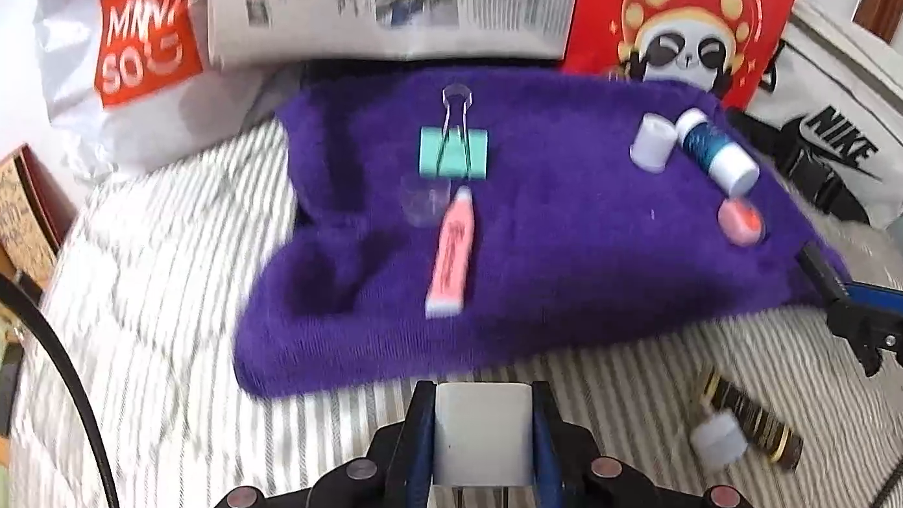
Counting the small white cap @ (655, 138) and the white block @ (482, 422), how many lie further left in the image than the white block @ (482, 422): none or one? none
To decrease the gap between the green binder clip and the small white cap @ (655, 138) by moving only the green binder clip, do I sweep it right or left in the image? right
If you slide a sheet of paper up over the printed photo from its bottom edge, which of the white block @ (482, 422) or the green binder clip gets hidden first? the white block
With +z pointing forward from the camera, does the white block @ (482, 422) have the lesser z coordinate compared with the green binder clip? yes
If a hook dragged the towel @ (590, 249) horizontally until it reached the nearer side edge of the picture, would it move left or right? right
